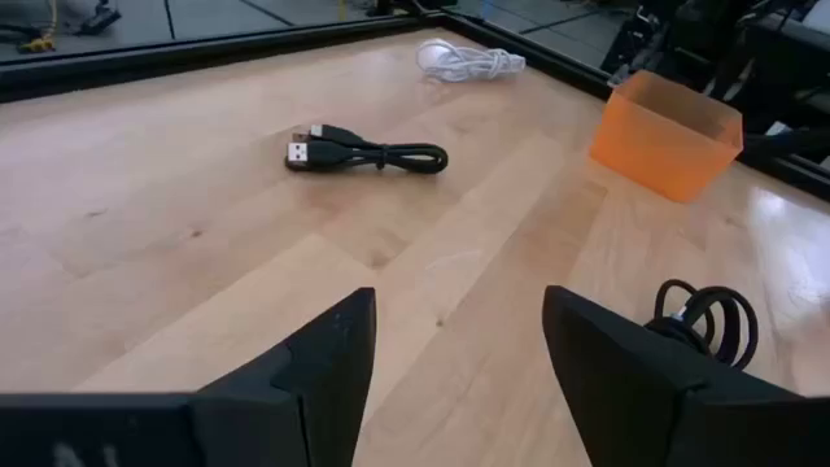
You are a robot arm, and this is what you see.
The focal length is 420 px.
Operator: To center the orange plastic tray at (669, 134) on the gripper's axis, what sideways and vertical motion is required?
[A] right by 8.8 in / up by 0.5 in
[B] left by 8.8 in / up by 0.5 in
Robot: [A]
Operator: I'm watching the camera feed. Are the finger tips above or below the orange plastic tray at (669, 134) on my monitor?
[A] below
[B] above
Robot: [A]
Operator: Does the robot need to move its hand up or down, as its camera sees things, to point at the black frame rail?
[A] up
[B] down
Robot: [A]
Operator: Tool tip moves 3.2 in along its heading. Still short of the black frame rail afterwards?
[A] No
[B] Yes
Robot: [B]
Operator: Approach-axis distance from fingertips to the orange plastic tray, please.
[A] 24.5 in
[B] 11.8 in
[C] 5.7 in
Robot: [B]
